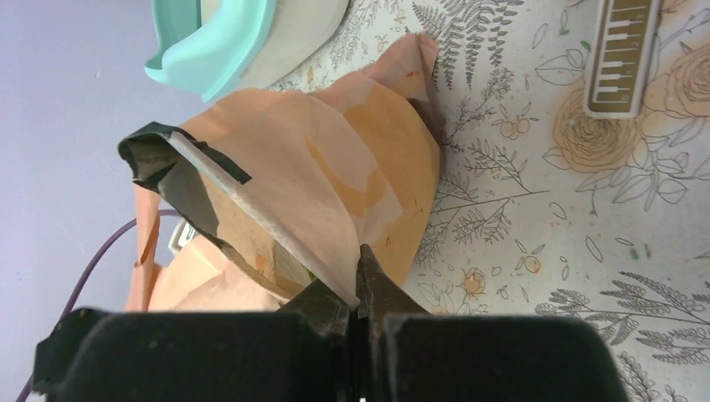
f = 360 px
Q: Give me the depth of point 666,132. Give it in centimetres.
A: It's roughly 14.2 centimetres from the lens.
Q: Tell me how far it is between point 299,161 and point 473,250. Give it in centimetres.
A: Looks like 14.7 centimetres.
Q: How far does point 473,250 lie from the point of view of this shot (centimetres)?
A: It's about 23.4 centimetres away.
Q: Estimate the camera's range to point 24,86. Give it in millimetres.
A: 663 millimetres from the camera.
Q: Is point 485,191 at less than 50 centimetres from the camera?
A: yes
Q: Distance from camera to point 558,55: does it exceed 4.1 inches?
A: yes
